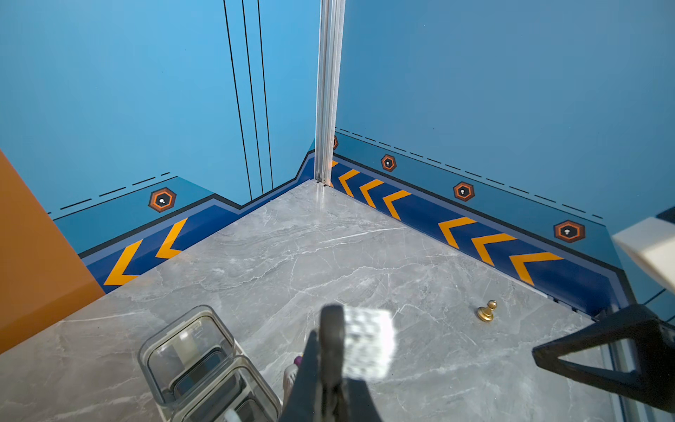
Q1. In terms of distance to the camera, which is greater: the point at [600, 153] or the point at [404, 222]? Reply in plain English.
A1. The point at [404, 222] sits farther back.

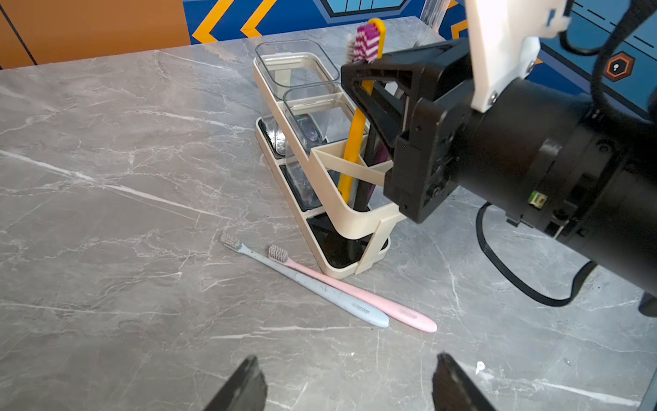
Q2. In terms of distance to the camera, which is greater: the point at [597, 155] or the point at [399, 267]? Reply in plain English.
A2. The point at [399, 267] sits farther back.

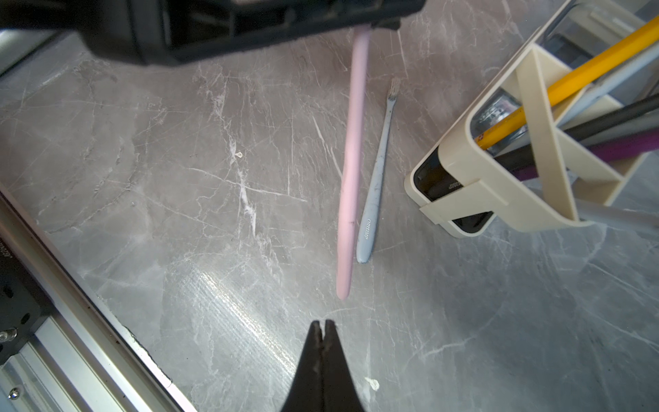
Q3. In terms of distance to the camera, which is greater: the point at [61, 294] or the point at [388, 377]? Reply in plain English.
A3. The point at [61, 294] sits farther back.

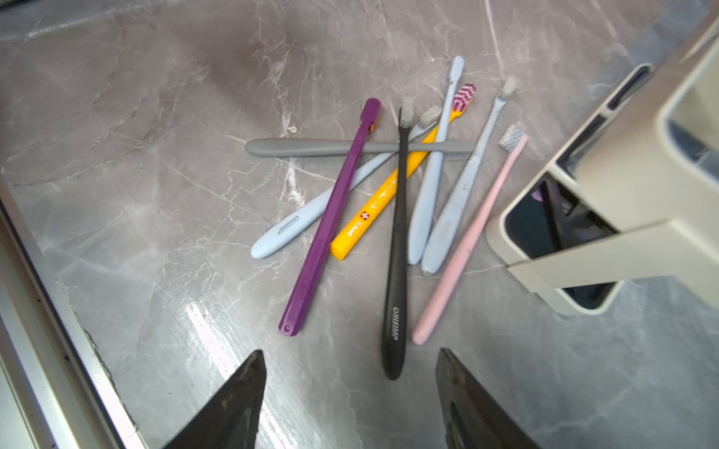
Q4. In terms of distance to the camera, which is greater: the point at [266, 423] or the point at [625, 96]? Reply in plain English.
A4. The point at [625, 96] sits farther back.

